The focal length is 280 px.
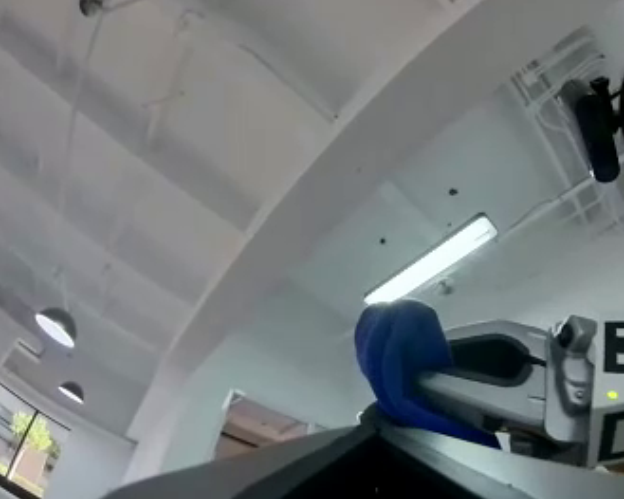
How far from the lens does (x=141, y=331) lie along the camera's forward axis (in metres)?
4.35

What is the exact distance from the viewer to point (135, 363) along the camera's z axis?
14.686ft

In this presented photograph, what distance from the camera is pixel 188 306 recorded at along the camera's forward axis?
4.03 meters

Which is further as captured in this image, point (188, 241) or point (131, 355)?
point (131, 355)

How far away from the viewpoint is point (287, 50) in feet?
6.78

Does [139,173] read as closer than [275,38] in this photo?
No

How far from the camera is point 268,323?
11.071 feet

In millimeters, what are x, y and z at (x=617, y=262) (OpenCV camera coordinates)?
(2513, 15, 1568)

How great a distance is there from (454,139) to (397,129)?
1722mm

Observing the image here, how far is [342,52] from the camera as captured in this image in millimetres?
1987

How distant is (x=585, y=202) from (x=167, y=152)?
402.3cm

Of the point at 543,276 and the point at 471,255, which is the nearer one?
the point at 471,255

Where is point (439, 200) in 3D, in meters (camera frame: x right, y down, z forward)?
(1.156, -0.486, 2.488)

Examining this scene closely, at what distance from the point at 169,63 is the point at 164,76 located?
137 mm

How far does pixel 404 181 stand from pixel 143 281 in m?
3.64

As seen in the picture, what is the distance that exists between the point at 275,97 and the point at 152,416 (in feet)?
12.45

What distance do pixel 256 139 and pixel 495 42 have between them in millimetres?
2256

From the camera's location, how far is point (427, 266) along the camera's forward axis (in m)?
1.98

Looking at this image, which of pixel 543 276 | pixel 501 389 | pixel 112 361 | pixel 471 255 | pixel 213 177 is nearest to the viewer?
pixel 501 389

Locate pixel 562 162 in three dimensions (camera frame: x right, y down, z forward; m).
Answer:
(2.018, -0.819, 1.809)

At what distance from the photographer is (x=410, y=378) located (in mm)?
179

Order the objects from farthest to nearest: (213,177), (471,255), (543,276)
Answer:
(213,177)
(543,276)
(471,255)

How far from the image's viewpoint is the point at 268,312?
3.47 m
